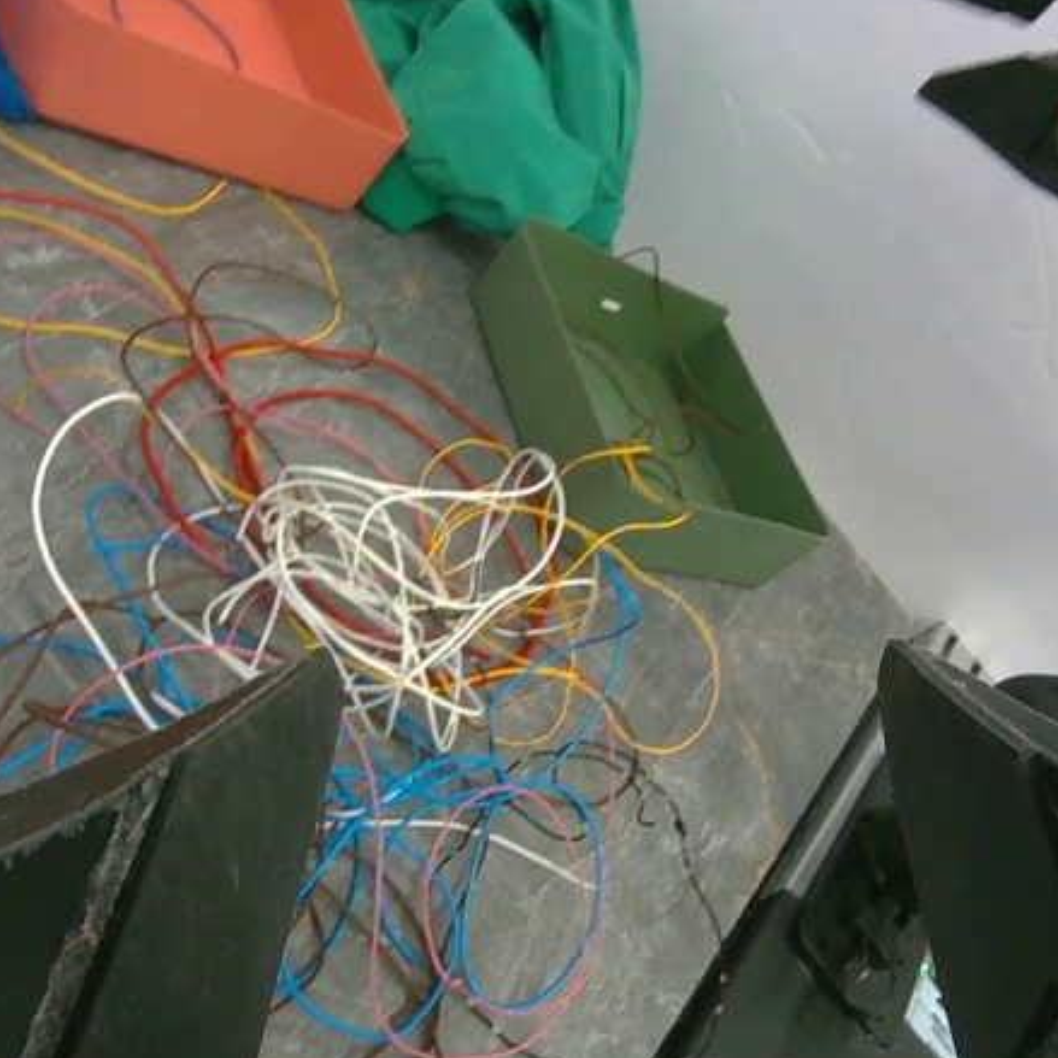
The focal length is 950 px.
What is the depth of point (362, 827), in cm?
33.0
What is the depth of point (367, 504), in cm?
42.3
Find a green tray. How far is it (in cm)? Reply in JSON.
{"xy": [632, 492], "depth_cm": 46.2}
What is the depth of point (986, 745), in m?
0.106
